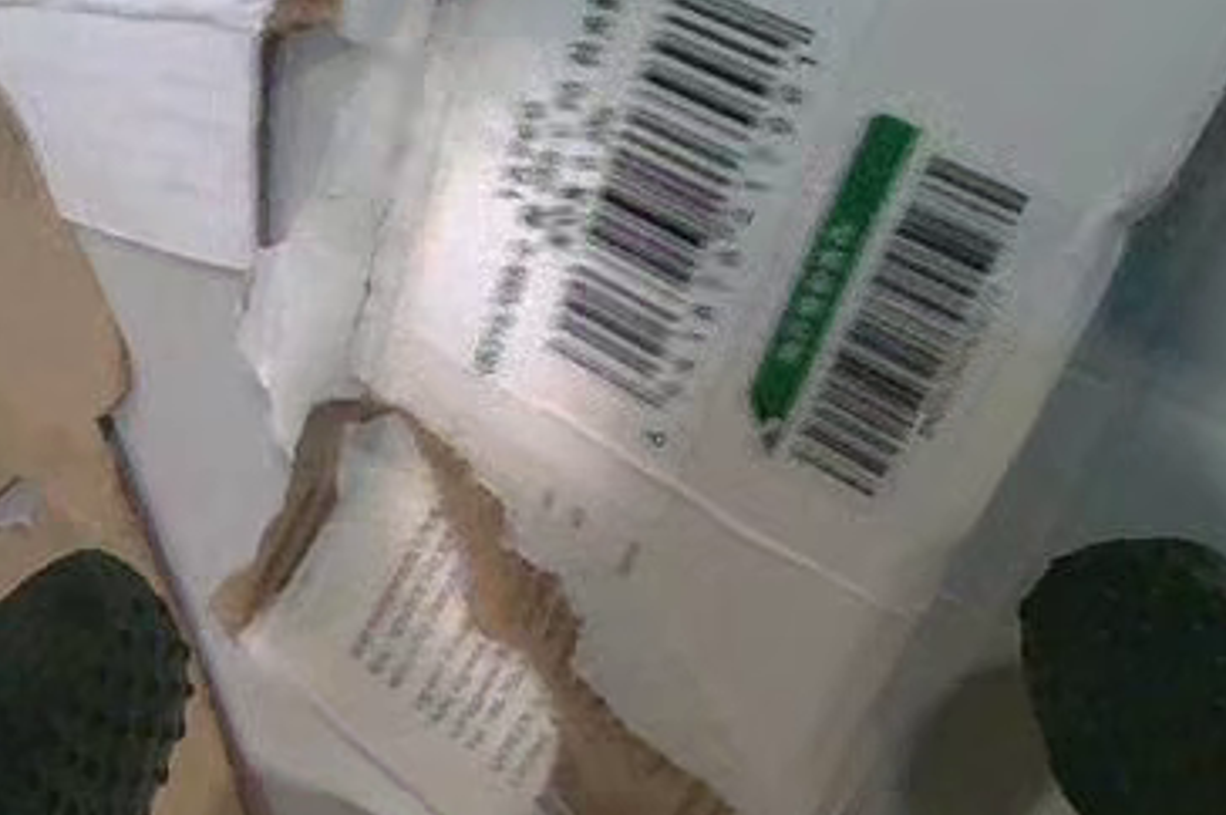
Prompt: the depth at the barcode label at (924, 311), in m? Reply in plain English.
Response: From the lens, the barcode label at (924, 311) is about 0.091 m away.

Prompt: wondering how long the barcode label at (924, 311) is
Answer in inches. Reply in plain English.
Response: The physical length of the barcode label at (924, 311) comes to roughly 0.9 in.

